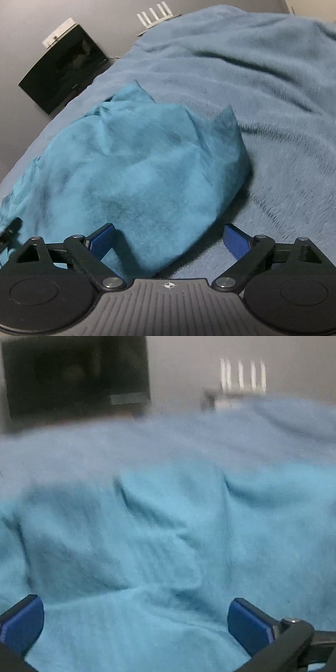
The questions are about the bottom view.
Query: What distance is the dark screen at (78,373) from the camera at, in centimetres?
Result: About 157.3 centimetres
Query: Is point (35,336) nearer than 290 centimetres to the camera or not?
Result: Yep
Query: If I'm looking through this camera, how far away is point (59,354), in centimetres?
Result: About 151.3 centimetres
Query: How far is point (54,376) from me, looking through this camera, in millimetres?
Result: About 1560 millimetres
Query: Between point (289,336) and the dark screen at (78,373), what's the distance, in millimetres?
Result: About 1391 millimetres
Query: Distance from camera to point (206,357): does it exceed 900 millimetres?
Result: Yep
